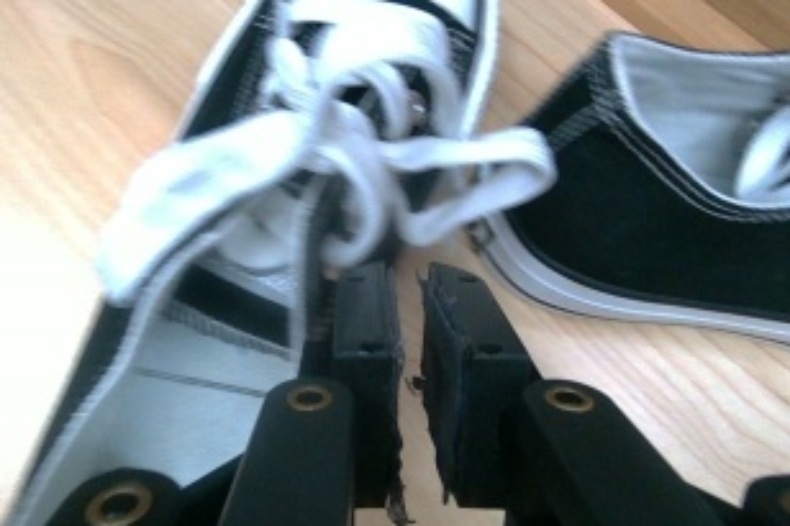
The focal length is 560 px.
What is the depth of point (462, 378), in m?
0.078
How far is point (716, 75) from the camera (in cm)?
15.4
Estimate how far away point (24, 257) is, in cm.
18.9
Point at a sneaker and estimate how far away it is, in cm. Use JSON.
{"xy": [711, 221], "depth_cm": 14.0}
